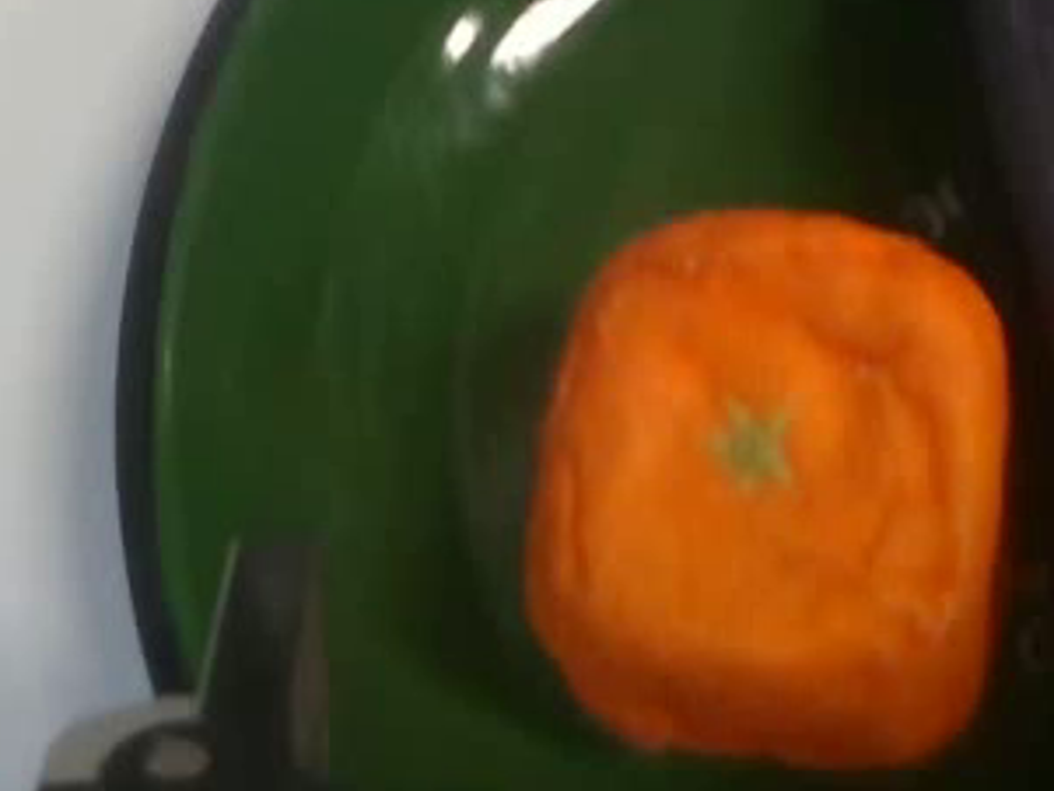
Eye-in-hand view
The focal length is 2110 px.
**So how far away from us is the round orange plush fruit in this picture? Roughly is fine.**
22 cm

**Can you estimate how wide the round orange plush fruit actually is? Roughly is fine.**
5 cm

